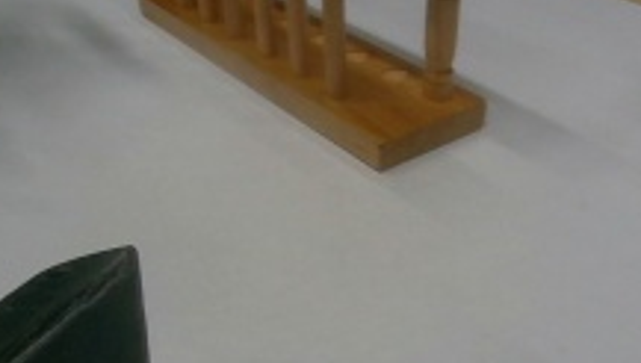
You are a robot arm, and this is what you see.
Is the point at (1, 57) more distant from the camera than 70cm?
No
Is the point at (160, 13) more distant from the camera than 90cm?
No
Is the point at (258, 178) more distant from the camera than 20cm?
Yes
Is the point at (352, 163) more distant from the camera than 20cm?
Yes
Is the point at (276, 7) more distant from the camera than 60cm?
No
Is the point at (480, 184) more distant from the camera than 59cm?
No
